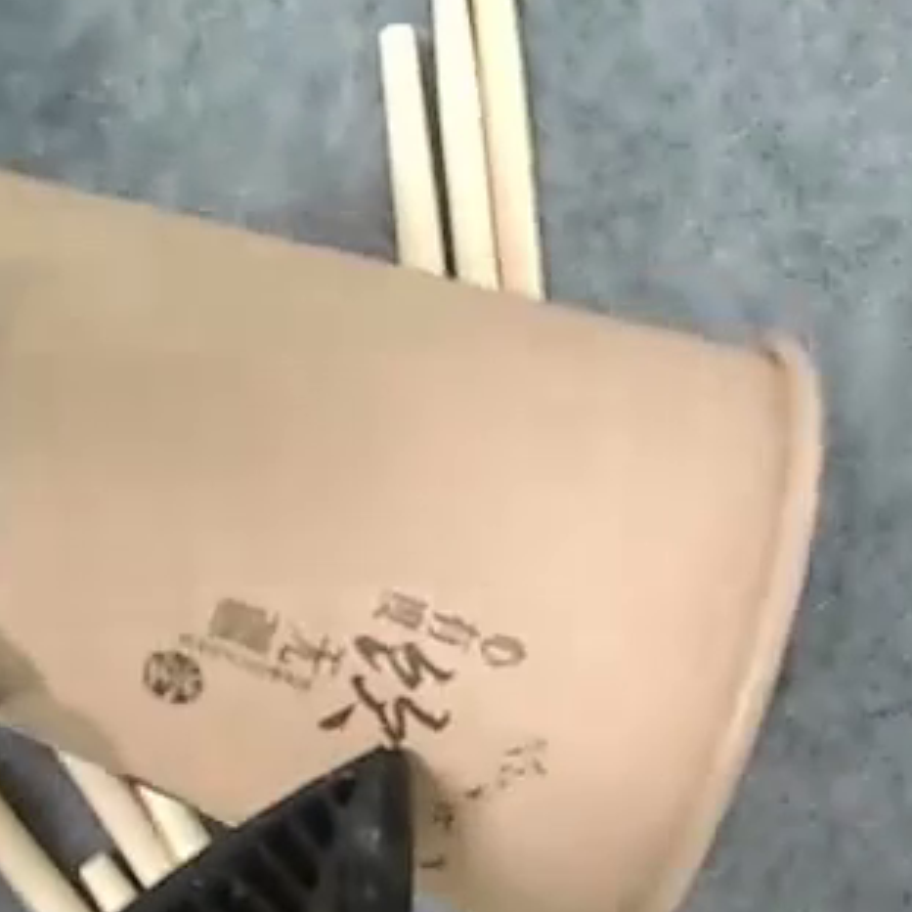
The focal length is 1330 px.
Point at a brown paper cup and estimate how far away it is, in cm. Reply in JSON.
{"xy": [280, 590], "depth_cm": 13.9}
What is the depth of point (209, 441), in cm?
14.0
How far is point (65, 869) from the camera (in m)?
0.188
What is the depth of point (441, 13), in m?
0.186
